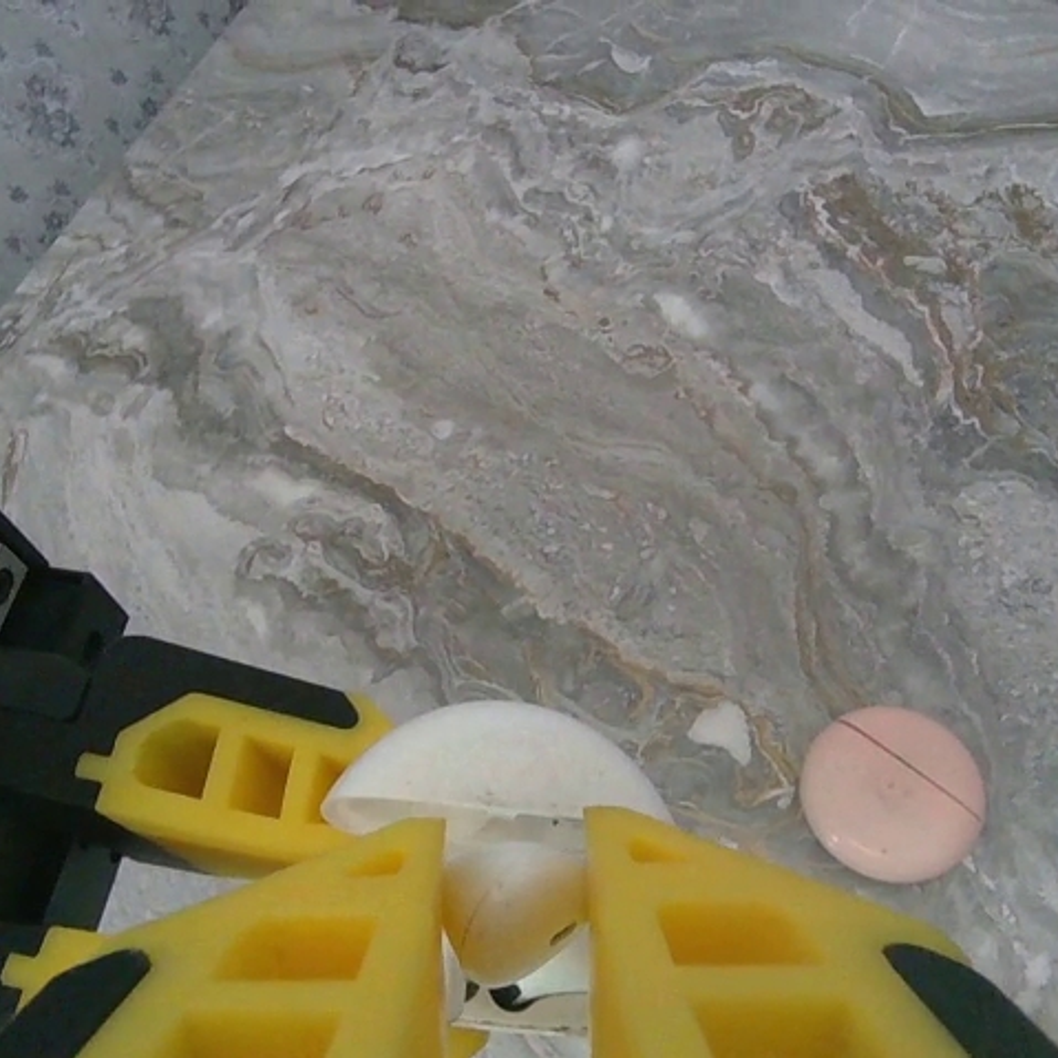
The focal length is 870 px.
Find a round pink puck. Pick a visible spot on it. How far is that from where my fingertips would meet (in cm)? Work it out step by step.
Where the fingertips would meet: at (516, 857), depth ≈ 9.3 cm
Round pink puck: at (893, 791), depth ≈ 24.3 cm
Forward = object depth − fingertip depth = 24.3 − 9.3 = 15.0 cm
Right of the fingertips ≈ 10.9 cm
Down from the fingertips ≈ 3.9 cm
Total distance = √(forward² + right² + down²) = √(15.0² + 10.9² + 3.9²) = 18.9 cm
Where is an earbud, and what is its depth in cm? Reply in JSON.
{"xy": [509, 906], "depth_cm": 9.1}
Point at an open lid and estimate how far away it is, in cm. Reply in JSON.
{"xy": [493, 774], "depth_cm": 10.6}
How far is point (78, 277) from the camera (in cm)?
54.1
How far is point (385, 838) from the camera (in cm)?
8.4
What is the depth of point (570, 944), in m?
0.10
